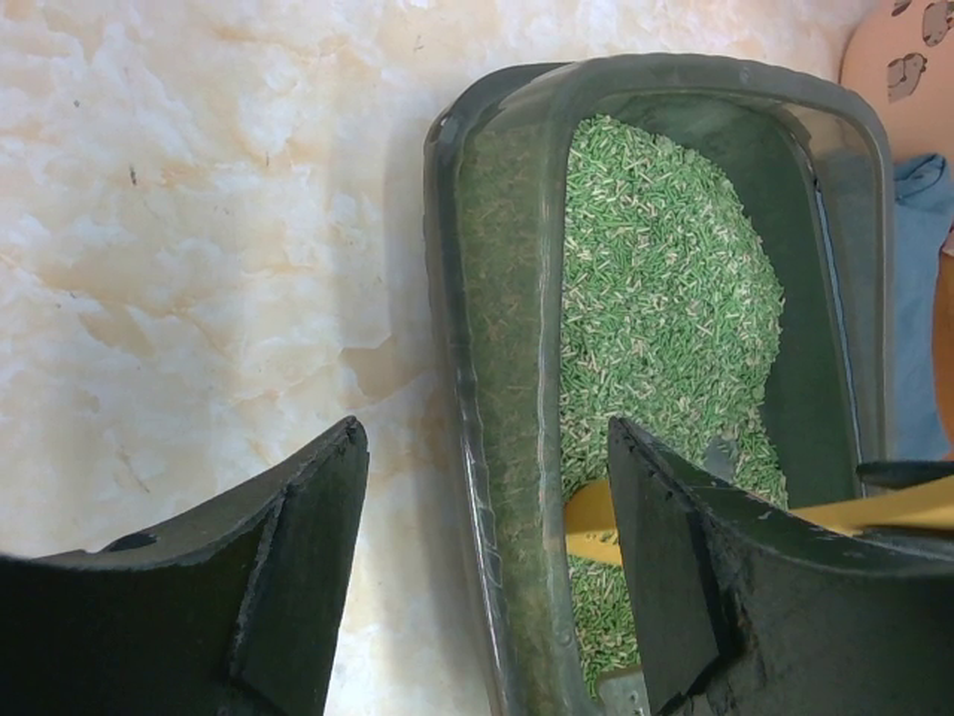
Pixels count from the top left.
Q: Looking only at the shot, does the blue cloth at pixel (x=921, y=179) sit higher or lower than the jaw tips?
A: Higher.
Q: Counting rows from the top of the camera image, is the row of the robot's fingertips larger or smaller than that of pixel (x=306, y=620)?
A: Smaller.
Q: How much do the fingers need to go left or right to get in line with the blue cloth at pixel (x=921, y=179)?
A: 0.303 m right.
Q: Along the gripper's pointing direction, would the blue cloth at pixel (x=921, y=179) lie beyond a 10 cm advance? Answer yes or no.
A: Yes.
